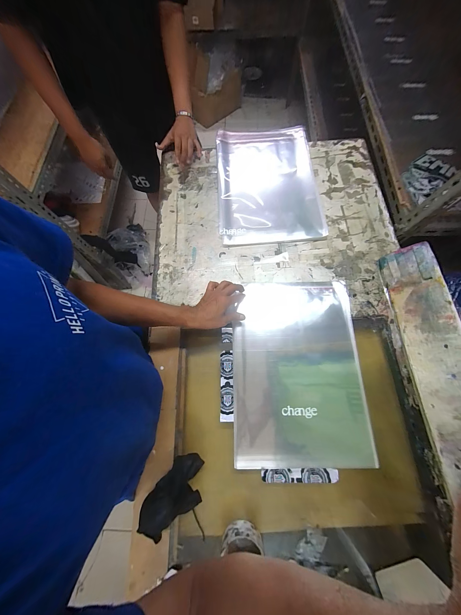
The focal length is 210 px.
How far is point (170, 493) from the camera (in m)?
0.371
